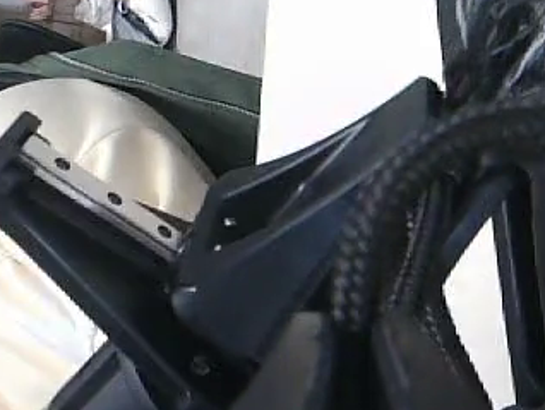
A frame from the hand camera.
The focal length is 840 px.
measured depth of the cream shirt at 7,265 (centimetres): 82
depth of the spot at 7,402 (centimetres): 85
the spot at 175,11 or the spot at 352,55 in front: spot at 352,55
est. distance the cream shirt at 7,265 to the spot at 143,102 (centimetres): 23
